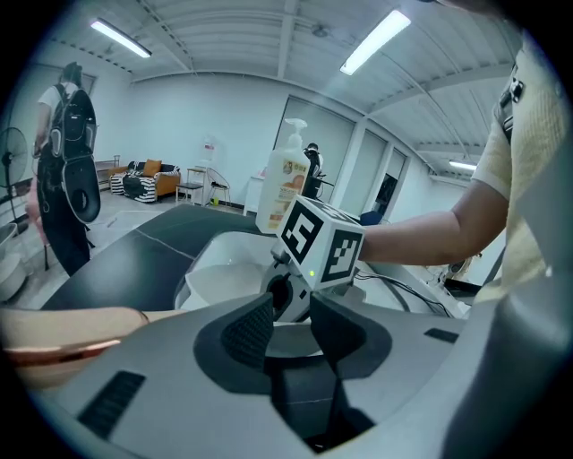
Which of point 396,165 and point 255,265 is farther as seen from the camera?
point 396,165

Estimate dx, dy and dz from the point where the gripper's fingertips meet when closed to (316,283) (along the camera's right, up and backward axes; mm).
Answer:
(17, 4, -3)

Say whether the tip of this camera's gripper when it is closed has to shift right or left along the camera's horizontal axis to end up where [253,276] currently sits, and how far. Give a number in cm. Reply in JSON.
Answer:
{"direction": "left", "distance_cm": 10.1}

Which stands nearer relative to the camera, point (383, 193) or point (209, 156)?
point (209, 156)

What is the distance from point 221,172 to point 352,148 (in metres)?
2.771

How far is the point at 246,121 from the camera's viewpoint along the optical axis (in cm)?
214.5

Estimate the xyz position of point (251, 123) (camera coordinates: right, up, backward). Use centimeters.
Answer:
(-72.3, 201.8, -217.5)

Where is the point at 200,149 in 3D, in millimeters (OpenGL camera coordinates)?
(-1766, 1570, -2190)

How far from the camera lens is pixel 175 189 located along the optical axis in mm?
2281

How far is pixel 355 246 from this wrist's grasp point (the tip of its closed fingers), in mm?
75

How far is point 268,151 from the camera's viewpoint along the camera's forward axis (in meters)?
2.453

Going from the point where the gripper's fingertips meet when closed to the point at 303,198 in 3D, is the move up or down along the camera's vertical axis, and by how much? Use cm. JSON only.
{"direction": "up", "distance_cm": 8.5}

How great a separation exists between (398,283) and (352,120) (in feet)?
11.196

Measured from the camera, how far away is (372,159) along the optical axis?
2.744 meters

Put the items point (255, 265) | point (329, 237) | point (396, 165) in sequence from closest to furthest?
1. point (329, 237)
2. point (255, 265)
3. point (396, 165)

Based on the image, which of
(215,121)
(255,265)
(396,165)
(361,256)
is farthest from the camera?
(396,165)

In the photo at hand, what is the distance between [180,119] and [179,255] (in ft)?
11.316

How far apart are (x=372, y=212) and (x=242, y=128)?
2.903 meters

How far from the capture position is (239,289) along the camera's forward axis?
0.274 meters

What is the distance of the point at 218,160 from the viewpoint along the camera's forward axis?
233.8cm

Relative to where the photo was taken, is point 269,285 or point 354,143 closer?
point 269,285

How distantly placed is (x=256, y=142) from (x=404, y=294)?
292.6 centimetres

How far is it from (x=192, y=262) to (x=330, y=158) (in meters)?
3.175

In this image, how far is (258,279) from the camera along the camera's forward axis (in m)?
0.347

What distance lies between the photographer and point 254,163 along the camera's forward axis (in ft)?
8.169

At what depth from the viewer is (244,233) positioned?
370 mm

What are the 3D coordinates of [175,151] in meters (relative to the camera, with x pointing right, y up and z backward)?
(-2.365, 1.602, -2.094)
